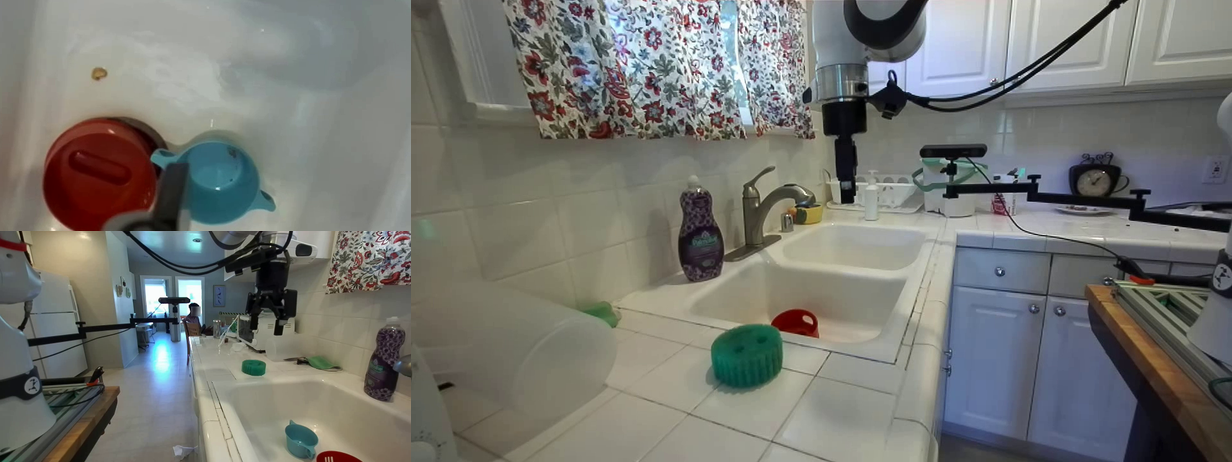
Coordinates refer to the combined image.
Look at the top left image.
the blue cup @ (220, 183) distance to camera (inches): 23.3
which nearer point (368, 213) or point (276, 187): point (368, 213)
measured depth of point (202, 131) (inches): 22.9
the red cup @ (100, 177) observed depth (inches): 23.2
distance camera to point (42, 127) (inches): 22.9
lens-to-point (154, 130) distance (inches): 23.0
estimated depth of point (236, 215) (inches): 21.5
